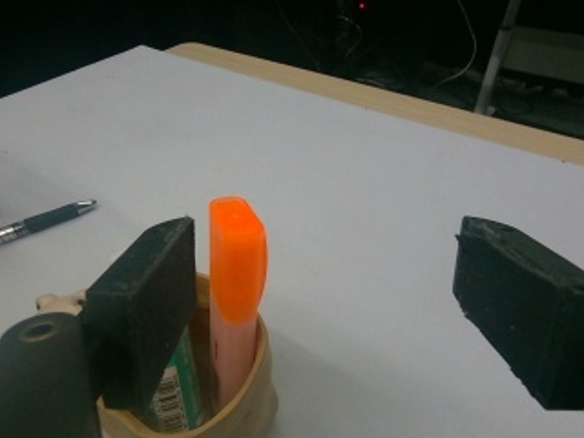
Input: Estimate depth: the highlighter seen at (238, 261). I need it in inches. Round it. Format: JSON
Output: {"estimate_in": 5}
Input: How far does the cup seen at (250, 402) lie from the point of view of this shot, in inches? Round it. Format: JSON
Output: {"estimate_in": 6}
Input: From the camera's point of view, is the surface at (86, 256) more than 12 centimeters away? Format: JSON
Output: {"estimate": true}
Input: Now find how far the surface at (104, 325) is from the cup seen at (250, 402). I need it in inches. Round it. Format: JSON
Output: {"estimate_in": 4}
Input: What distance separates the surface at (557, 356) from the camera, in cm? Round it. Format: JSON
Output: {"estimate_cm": 7}
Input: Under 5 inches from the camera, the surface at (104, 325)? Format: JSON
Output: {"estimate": true}
